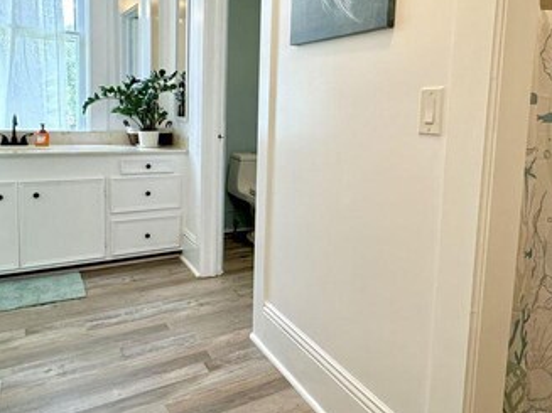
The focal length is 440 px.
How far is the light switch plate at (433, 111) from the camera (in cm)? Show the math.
Endpoints: (432, 86), (429, 135)
Actual size ~ 13.1 cm
Apparent size = sqrt((432 - 429)**2 + (135 - 86)**2) = 49 px
Distance from the camera = focal length * actual size / apparent size = 440 * 13.1 / 49 = 117.6 cm
